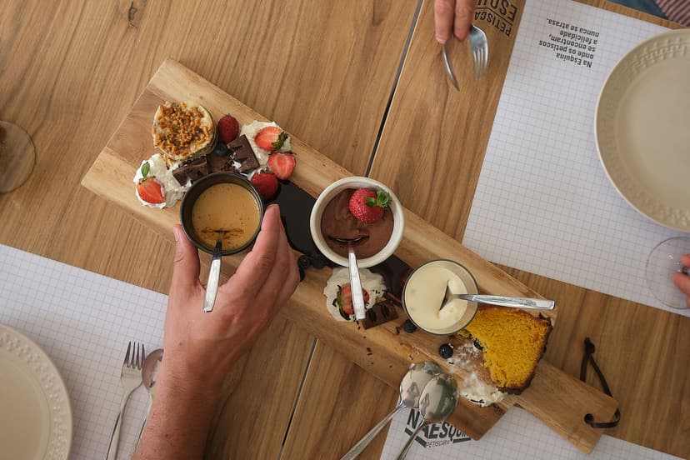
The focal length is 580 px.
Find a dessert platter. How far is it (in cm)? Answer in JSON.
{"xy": [323, 255], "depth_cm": 60.5}
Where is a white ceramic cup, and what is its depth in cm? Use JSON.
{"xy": [331, 196], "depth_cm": 57.7}
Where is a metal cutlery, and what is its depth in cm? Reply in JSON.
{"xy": [502, 301], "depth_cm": 55.5}
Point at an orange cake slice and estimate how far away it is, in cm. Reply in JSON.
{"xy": [509, 344], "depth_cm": 59.7}
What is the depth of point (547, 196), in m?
0.657
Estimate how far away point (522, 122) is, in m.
0.663
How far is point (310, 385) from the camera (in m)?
0.635
